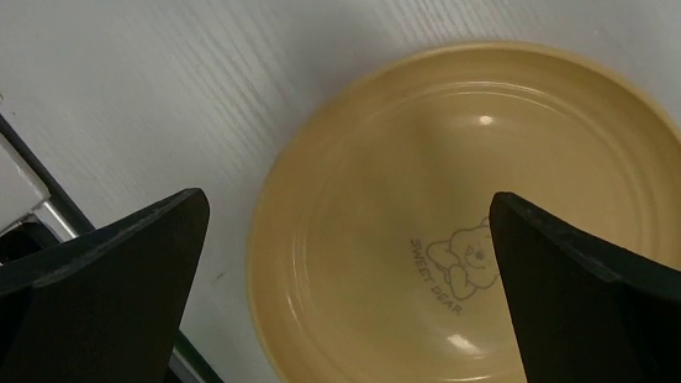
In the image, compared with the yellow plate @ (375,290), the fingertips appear higher.
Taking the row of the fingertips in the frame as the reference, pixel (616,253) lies below it.
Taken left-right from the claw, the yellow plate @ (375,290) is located 1.0 centimetres right.
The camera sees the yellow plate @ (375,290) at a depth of 22.5 centimetres.
